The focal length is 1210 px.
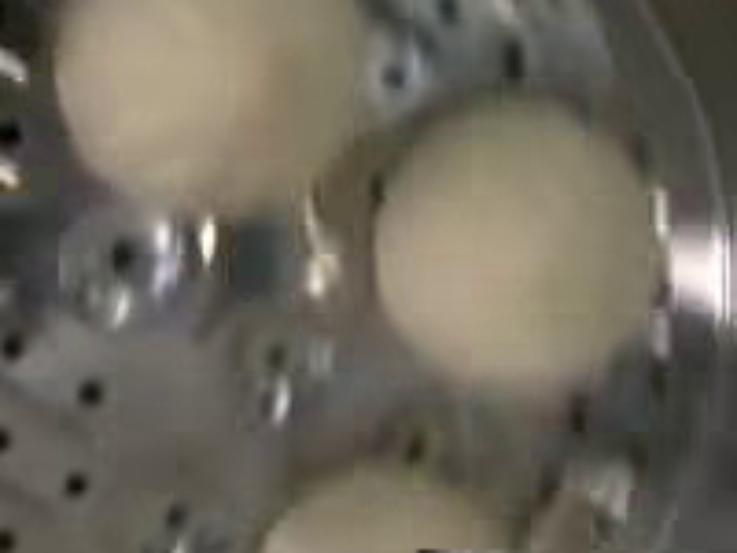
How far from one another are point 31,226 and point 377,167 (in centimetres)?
9.6

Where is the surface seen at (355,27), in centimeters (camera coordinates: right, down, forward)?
(-0.4, -5.9, 29.3)

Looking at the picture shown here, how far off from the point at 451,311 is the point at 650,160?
0.299 ft

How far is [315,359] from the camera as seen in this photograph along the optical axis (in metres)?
0.34

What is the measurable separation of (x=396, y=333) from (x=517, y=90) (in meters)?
0.07

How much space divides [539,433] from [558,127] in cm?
9.3

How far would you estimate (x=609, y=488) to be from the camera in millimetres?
377

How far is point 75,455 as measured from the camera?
313mm

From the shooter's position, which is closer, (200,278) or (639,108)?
(200,278)

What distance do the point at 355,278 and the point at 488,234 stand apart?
43mm

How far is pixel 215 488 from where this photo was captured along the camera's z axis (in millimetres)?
329

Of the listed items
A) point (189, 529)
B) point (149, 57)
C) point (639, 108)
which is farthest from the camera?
point (639, 108)

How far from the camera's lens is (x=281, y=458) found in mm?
335

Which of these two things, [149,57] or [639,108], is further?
[639,108]

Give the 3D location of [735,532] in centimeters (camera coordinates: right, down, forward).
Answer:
(10.0, 7.2, 36.2)

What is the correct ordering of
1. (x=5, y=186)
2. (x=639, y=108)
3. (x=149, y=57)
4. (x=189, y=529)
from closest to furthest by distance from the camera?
(x=149, y=57) → (x=5, y=186) → (x=189, y=529) → (x=639, y=108)

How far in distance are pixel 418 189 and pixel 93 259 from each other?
8.6 cm

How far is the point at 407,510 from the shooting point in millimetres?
325

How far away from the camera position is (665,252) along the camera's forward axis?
373 mm

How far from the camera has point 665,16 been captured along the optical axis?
1.155ft

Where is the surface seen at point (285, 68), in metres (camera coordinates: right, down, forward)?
(-0.019, -0.046, 0.270)

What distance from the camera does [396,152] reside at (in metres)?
0.34
